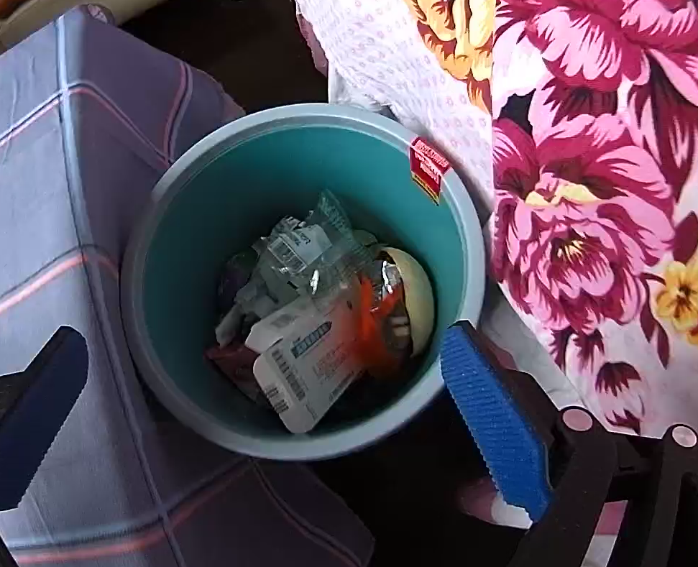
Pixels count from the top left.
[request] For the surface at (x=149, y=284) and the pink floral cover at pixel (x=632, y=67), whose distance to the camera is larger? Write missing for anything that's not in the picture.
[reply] The surface at (x=149, y=284).
